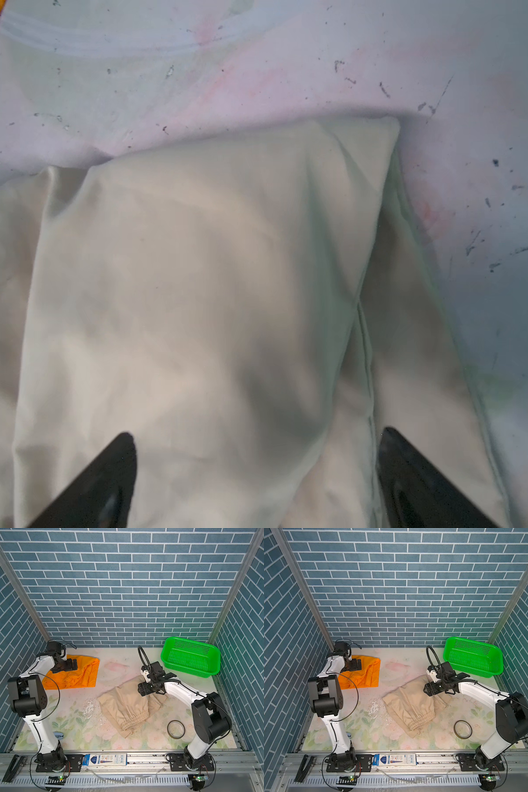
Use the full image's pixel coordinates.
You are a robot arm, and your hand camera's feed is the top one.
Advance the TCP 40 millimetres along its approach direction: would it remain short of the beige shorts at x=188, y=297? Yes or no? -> Yes
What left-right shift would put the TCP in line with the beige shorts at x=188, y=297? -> Left by 2.7 centimetres
